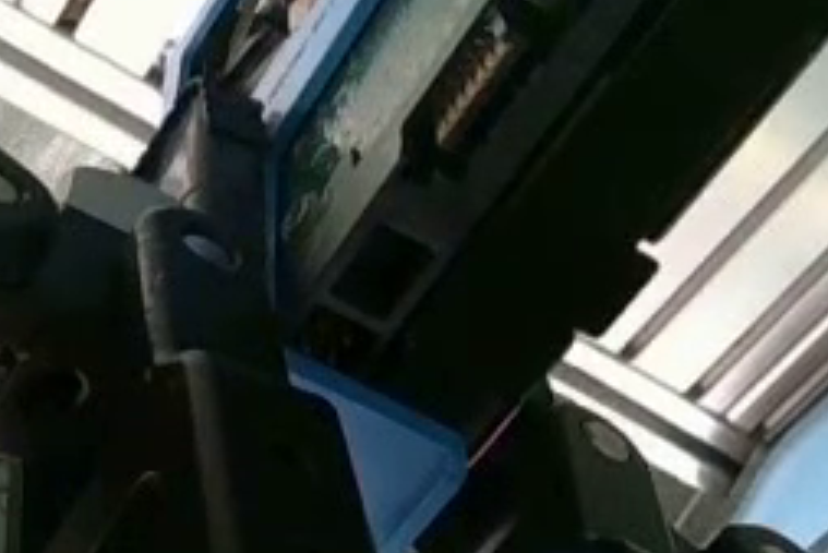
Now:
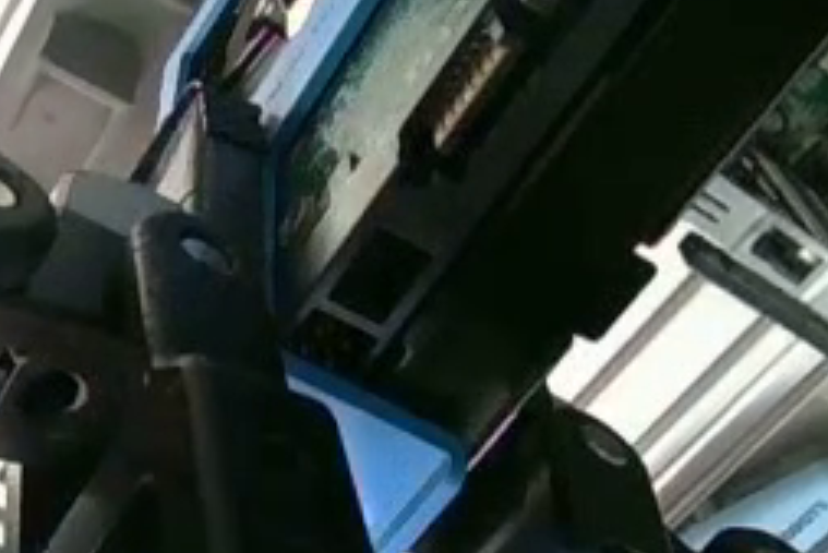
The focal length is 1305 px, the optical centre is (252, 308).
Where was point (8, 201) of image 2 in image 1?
on the gripper
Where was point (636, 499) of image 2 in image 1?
on the gripper
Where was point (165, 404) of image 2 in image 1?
on the gripper
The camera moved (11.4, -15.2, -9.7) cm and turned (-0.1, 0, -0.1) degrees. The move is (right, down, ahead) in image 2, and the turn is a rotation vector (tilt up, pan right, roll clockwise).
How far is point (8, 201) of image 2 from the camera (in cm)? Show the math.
In image 1: it moves with the camera, so can't triangulate
Estimated depth: about 11.1 cm
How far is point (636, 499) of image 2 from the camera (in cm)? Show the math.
In image 1: it moves with the camera, so can't triangulate
Estimated depth: about 12.2 cm
